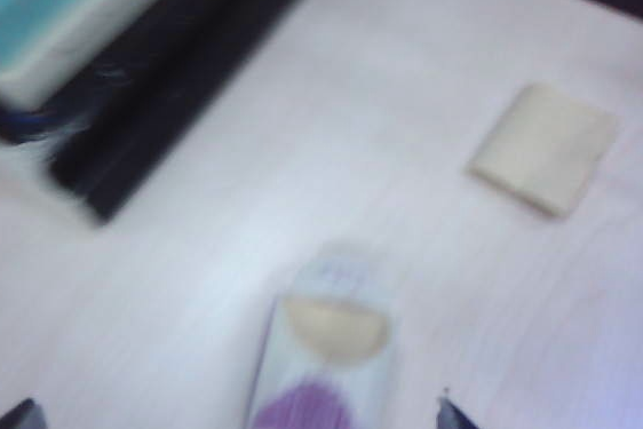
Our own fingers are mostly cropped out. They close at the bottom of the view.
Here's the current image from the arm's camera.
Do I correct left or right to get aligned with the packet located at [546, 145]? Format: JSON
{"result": "right"}

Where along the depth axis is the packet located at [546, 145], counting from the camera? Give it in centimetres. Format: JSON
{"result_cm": 27.6}

